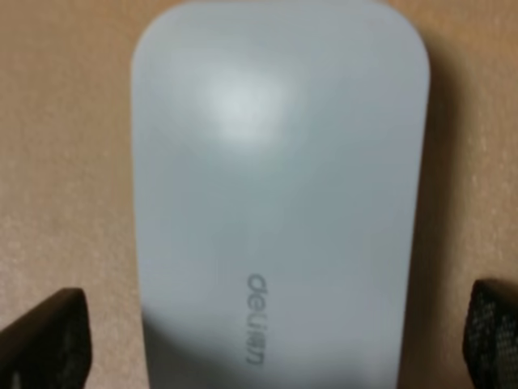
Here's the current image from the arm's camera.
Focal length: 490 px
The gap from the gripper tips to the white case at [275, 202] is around 37 millimeters.
